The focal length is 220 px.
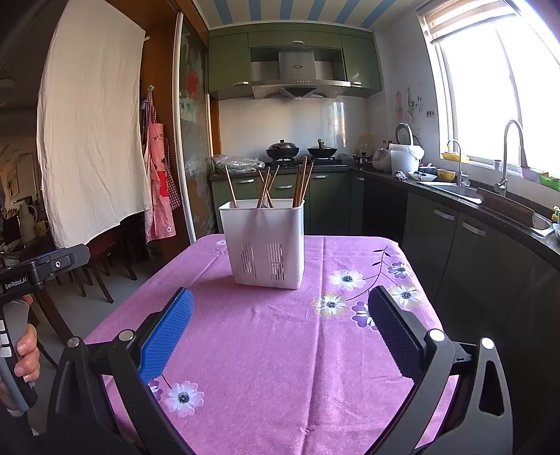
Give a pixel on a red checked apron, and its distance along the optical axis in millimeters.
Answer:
[159,185], 1201 millimeters

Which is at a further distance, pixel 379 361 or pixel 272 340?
pixel 272 340

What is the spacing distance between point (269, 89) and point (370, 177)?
1.28 metres

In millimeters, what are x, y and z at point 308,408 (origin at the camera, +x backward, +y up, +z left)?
(-177, -196, -34)

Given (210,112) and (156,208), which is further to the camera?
(210,112)

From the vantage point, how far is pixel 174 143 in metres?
1.18

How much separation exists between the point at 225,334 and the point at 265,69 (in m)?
2.54

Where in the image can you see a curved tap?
(505, 153)

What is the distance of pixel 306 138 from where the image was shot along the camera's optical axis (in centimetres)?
223.6

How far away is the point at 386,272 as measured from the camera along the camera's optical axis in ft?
1.35

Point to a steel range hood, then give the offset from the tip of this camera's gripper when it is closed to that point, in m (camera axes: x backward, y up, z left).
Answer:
(298, 84), offset (-1.527, 1.389, -0.183)

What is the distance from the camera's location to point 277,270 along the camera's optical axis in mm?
384

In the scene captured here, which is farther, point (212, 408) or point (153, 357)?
point (212, 408)

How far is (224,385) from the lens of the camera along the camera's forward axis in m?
0.21

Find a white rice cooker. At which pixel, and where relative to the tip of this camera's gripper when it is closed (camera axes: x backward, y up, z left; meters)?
(404,157), offset (-1.065, 0.522, -0.835)

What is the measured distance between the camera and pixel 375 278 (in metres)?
0.40

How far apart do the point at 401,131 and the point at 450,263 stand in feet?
4.11

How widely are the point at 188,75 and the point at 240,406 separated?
1.89 meters

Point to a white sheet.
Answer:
(94, 116)

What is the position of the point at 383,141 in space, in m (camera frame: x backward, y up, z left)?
(-1.835, 0.887, -1.052)

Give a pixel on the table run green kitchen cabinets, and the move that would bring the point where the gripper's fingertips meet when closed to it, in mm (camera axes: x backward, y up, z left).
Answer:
(329, 202), offset (-1826, 297, -475)

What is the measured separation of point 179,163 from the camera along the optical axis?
4.010ft

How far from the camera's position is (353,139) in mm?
2273
